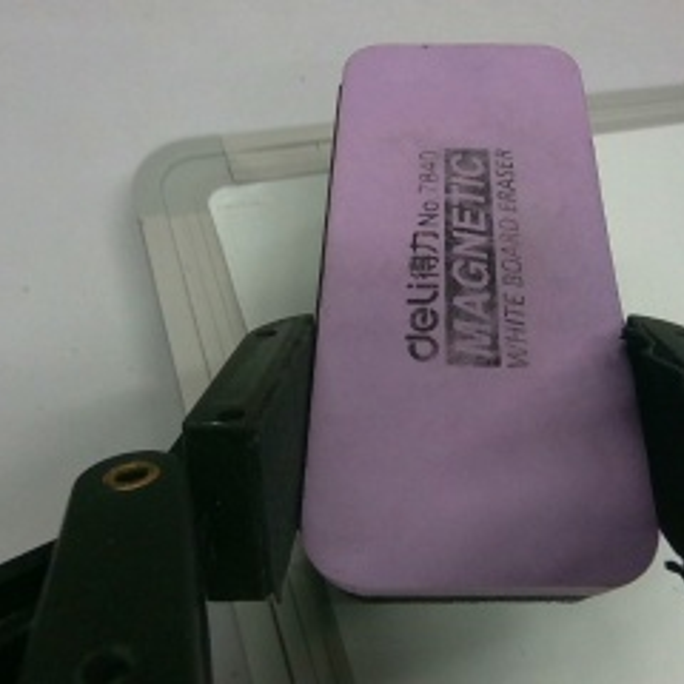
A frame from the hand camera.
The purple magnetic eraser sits 0.079 meters from the camera.
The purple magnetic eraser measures 0.045 meters across.
